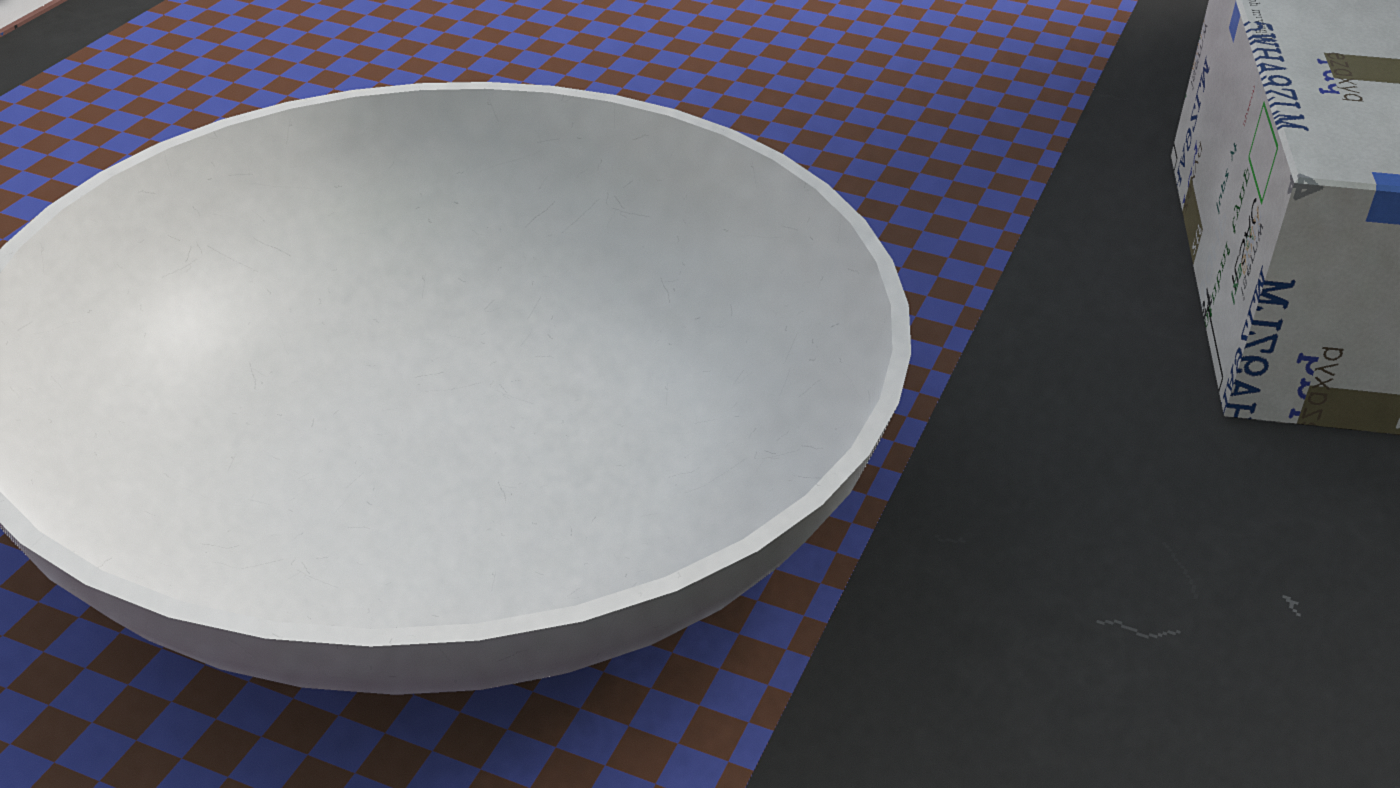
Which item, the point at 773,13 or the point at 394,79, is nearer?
the point at 394,79

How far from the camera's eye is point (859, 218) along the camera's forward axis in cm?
28.2

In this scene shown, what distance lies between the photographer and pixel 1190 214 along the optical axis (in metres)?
0.357

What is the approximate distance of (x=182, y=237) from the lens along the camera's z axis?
0.980ft

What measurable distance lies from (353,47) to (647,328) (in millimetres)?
163

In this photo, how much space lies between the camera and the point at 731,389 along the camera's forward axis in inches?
11.52

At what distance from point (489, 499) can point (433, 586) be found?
0.023m

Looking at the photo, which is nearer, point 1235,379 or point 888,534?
point 888,534

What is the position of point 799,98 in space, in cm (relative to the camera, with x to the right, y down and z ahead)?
(2.6, -7.7, 40.7)

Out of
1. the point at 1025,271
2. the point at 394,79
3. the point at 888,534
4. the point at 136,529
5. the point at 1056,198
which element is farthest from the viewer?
the point at 394,79

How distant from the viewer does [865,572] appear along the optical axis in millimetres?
270

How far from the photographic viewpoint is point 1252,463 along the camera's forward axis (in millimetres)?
296

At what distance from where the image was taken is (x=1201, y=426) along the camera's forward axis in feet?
0.999

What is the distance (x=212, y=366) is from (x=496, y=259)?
6.1cm

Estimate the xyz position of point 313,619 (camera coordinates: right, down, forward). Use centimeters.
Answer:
(-6.2, 3.6, 25.1)

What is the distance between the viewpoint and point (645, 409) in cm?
29.7

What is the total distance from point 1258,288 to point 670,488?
0.379 feet

